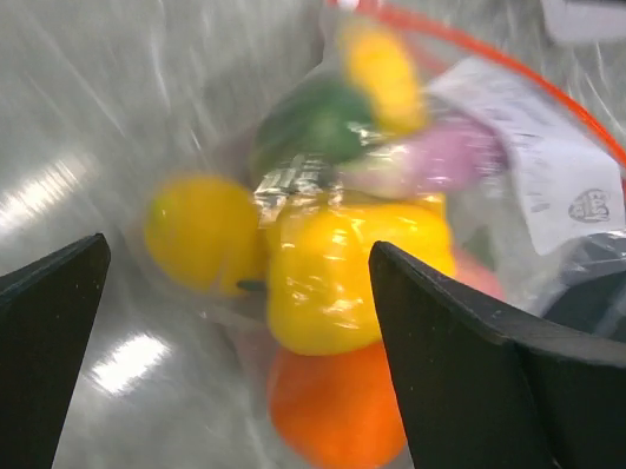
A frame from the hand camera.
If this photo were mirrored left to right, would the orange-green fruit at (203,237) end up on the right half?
yes
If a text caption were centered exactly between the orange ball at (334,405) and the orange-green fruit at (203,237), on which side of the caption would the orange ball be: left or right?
right
